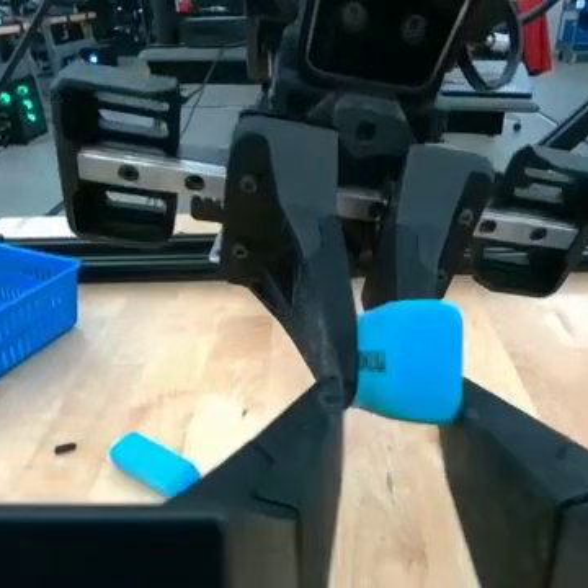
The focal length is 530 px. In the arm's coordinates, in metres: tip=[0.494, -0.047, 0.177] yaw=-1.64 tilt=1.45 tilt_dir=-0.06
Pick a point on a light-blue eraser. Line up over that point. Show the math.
Light-blue eraser: at (142, 458)
Spot straight below the gripper: (386, 391)
Gap right in the image ≈ -0.128 m
Gap up in the image ≈ 0.142 m (measured parallel to the ground, though from here the point appears below the landing spot)
Image right, in the arm's axes = (cos(yaw), sin(yaw)) = (cos(-1.64), sin(-1.64)) = (-0.069, -0.998)
Image up, in the arm's axes = (-sin(yaw), cos(yaw)) = (0.998, -0.069)
Move = gap right × image right + gap up × image up = -0.128 × (-0.069, -0.998) + 0.142 × (0.998, -0.069) = (0.151, 0.118) m
Goal = tip + move = (0.494, -0.047) + (0.151, 0.118) = (0.645, 0.071) m
Length of the move = √(0.151² + 0.118²) = 0.192 m
Lined up before moving (within 0.02 m)? 0.192 ≥ 0.02, so no
